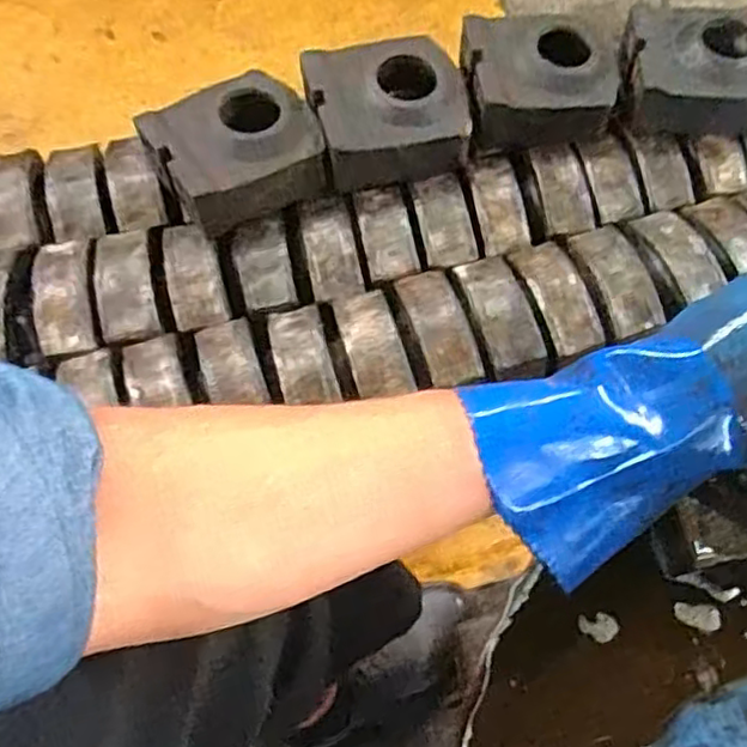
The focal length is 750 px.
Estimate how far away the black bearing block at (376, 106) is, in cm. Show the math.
Endpoints: (318, 121), (468, 96)
Physical size: about 19.2 cm
Size in the image = sqrt((468 - 318)^2 + (121 - 96)^2) = 152 px
Depth = focal length * physical size / size in the image = 750 * 19.2 / 152 = 94.7 cm
